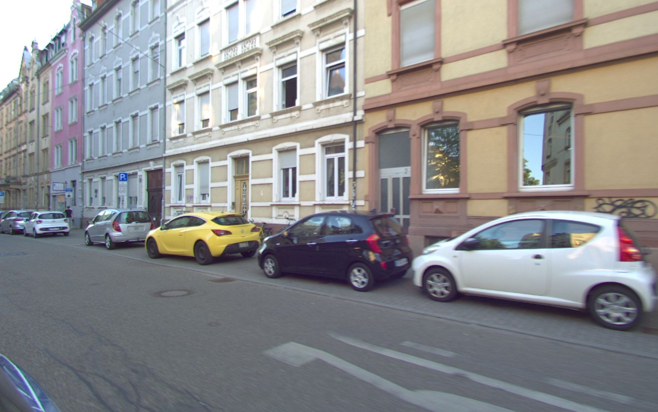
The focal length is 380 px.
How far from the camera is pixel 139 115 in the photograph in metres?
23.2

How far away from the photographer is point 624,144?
8.02m

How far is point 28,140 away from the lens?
4084 cm

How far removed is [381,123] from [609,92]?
5762mm

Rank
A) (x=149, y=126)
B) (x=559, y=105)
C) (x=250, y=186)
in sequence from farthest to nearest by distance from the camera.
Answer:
(x=149, y=126) → (x=250, y=186) → (x=559, y=105)

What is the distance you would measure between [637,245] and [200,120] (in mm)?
18239

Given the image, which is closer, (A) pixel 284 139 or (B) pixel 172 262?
(B) pixel 172 262

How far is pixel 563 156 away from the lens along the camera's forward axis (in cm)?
1302

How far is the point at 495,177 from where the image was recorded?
9677mm

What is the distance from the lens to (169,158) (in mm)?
20612

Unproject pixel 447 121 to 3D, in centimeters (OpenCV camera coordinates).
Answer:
(339, -232, 1070)

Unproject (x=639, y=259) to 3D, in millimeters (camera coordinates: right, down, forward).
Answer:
(3822, 639, 4677)

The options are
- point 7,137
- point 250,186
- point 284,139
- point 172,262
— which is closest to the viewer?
point 172,262

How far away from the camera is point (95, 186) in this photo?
27887 millimetres

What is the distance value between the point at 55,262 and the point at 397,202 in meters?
10.4

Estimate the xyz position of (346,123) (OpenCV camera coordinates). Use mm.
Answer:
(587, -2728, 12678)

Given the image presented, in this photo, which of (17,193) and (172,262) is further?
(17,193)

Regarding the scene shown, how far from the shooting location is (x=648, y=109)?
7755 millimetres

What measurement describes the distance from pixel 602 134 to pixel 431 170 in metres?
4.51

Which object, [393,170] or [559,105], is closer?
[559,105]

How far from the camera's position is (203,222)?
1066 cm

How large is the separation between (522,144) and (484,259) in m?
5.11

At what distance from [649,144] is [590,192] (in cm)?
136
